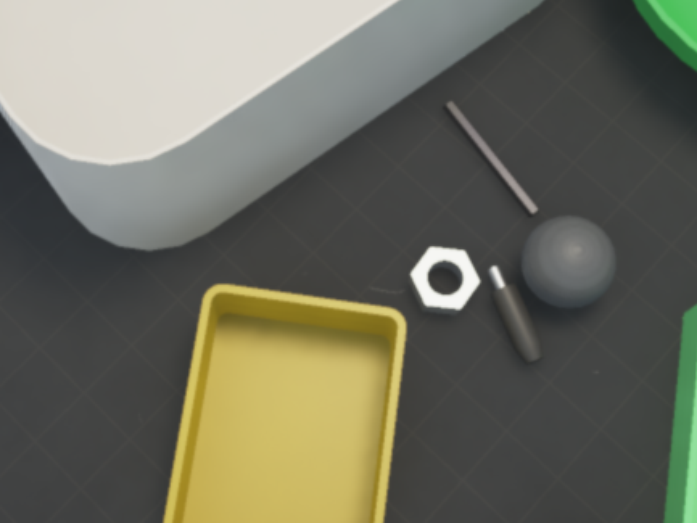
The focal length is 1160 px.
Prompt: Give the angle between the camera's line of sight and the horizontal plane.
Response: Around 75°

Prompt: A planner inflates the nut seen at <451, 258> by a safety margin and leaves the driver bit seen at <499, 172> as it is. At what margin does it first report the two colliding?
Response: Around 0.04 m

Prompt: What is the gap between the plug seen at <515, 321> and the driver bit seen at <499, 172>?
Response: Around 0.03 m

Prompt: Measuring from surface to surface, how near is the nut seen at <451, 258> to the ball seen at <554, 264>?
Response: Around 0.02 m

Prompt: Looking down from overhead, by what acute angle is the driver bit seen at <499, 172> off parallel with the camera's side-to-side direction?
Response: Around 55°

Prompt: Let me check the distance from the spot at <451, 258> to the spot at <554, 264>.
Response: Around 0.05 m

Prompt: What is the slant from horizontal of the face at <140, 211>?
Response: Around 90°

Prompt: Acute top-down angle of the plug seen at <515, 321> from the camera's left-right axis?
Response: Around 68°

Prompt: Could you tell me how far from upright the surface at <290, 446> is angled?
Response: Around 90°

